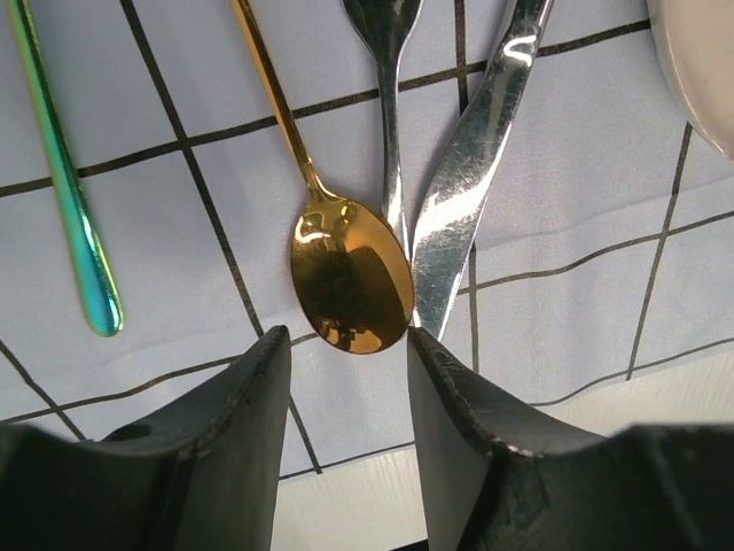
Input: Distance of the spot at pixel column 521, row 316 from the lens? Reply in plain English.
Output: Around 20.9 centimeters.
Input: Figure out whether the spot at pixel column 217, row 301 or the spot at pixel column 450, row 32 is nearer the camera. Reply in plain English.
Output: Pretty sure it's the spot at pixel column 450, row 32.
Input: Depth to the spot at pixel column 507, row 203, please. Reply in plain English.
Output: The camera is 17.5 centimeters from the spot at pixel column 507, row 203.
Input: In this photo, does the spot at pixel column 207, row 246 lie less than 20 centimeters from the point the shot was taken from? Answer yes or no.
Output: yes
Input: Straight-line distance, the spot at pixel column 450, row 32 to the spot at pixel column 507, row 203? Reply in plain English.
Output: ~6.2 centimeters
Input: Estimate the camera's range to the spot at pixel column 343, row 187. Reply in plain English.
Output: The depth is 15.5 centimeters.
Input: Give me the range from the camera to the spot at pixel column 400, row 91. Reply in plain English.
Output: Maybe 14.3 centimeters.
